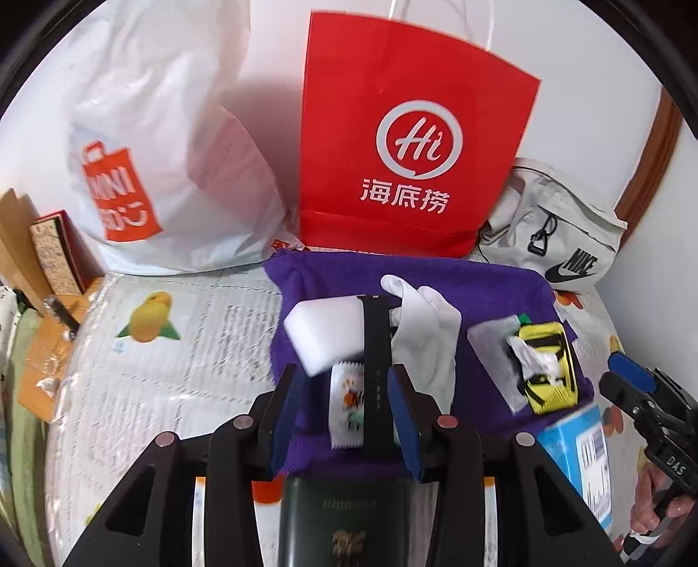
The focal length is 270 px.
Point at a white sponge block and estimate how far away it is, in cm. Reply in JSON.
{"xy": [326, 329], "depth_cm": 19.2}
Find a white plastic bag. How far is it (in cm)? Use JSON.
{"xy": [175, 188], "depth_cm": 16.0}
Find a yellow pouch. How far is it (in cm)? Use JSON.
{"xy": [546, 337], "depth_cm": 24.2}
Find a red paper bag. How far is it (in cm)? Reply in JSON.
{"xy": [415, 119], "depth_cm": 19.6}
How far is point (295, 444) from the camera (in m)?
0.150
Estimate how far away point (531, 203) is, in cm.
27.5
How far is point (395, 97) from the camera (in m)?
0.181
